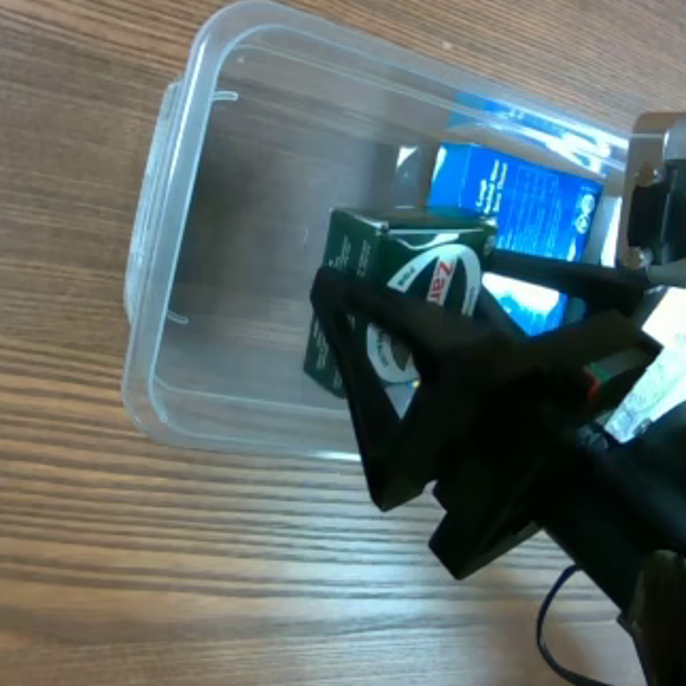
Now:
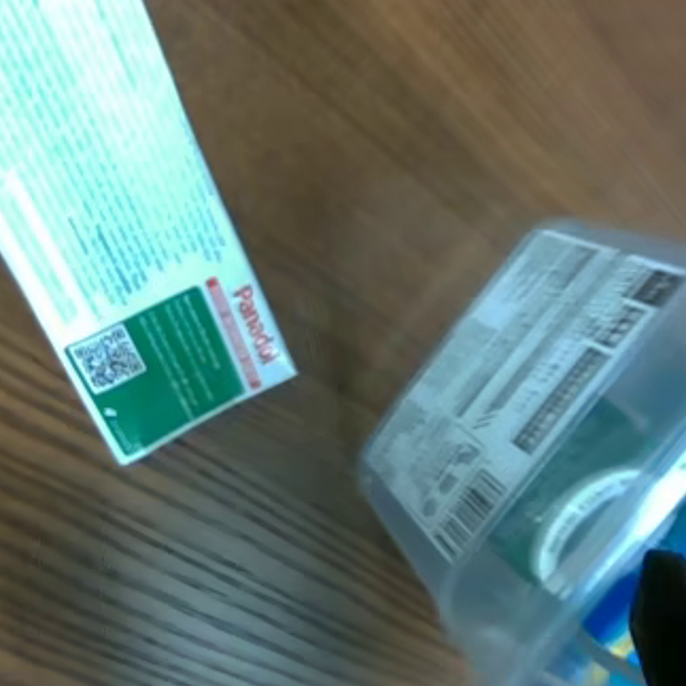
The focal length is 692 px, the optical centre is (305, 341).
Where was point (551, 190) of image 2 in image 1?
[175, 49]
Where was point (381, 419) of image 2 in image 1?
[137, 275]
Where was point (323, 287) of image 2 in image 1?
[29, 196]
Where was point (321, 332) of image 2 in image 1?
[47, 228]
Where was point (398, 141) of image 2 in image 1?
[22, 69]
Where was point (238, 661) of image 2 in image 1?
[132, 490]
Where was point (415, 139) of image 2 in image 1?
[35, 61]
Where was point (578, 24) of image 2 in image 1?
out of view
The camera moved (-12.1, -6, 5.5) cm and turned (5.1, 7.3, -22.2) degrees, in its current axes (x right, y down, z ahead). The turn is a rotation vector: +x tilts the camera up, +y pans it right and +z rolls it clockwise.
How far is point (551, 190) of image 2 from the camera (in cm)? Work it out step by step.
In image 1: (175, 49)
Lens distortion: small
Corrected for the turn = (175, 49) rotated by (-5.1, -7.3, 22.2) degrees = (198, 69)
Parallax in x = 198 - 551 = -353 px
Pixels from centre = 198 - 305 = -107 px
Depth = (focal length × move right - pixels from centre × move ahead) / parallax = (692 × (-12.1) - (-107) × 5.5) / (-353) = (-8373.2 - (-588.5)) / (-353) = -7784.7 / (-353) = 22.1 cm
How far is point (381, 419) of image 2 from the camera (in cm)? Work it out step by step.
In image 1: (137, 275)
Lens distortion: small
Corrected for the turn = (137, 275) rotated by (-5.1, -7.3, 22.2) degrees = (71, 257)
Parallax in x = 71 - 381 = -310 px
Pixels from centre = 71 - 305 = -234 px
Depth = (focal length × move right - pixels from centre × move ahead) / parallax = (692 × (-12.1) - (-234) × 5.5) / (-310) = (-8373.2 - (-1287)) / (-310) = -7086.2 / (-310) = 22.9 cm
